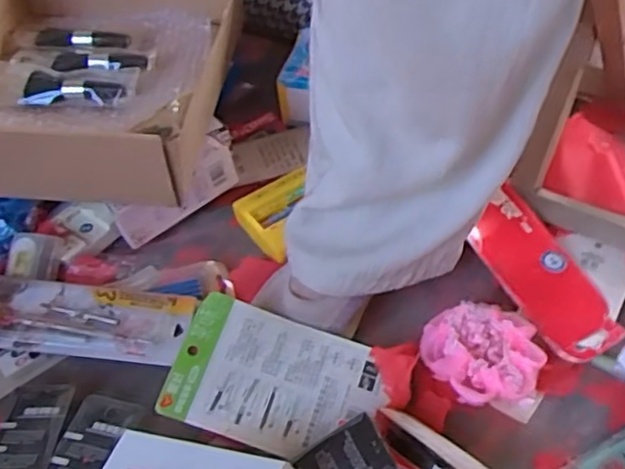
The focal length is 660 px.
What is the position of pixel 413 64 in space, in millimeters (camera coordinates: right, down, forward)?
(62, -104, 411)

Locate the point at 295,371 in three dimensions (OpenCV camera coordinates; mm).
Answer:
(-13, 109, 517)

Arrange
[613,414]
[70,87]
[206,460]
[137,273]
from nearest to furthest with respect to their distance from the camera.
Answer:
1. [206,460]
2. [613,414]
3. [137,273]
4. [70,87]

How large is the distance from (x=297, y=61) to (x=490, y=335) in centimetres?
39.0

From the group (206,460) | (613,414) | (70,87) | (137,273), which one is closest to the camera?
(206,460)

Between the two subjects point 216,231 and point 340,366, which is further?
point 216,231

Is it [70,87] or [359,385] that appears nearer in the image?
[359,385]

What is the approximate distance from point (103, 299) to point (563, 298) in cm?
40.5

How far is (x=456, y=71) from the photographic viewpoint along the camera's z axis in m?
0.412

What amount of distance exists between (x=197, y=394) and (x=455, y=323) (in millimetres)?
215

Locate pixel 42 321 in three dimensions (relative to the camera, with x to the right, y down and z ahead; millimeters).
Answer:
(-237, 77, 582)

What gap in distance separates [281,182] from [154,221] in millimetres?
133

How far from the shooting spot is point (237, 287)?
610 millimetres

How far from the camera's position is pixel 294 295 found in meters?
0.556

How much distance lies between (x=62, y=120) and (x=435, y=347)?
0.442 metres

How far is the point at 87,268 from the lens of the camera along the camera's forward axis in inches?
25.24

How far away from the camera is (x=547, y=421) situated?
0.508 meters

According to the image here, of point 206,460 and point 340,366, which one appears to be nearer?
point 206,460

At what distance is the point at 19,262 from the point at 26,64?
0.249 m

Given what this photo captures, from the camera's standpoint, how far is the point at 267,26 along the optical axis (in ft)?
2.964

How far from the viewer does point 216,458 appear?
445mm

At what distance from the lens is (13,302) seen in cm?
59.8

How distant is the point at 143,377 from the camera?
0.559 metres
